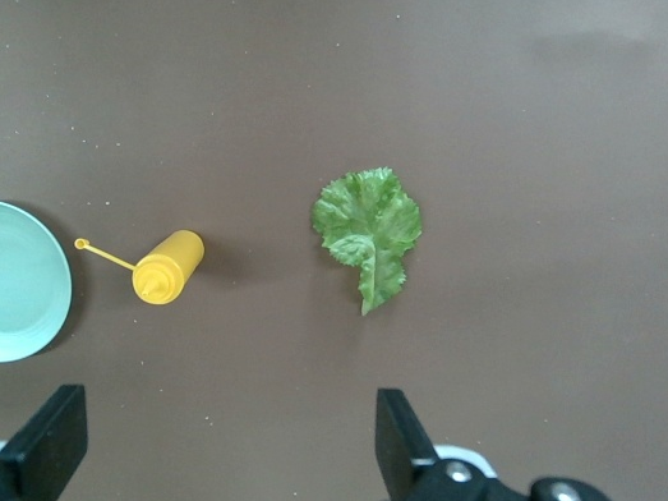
Say whether the arm needs to shift left or right to align with the green lettuce leaf at (368,228).
right

How far from the tips of my gripper is the yellow squeeze bottle at (167,267)? (in centimeters) Roughly is fine.
29cm

Teleop check — nudging the hand 51cm forward, would it still be short of the green lettuce leaf at (368,228)? Yes or no?
no

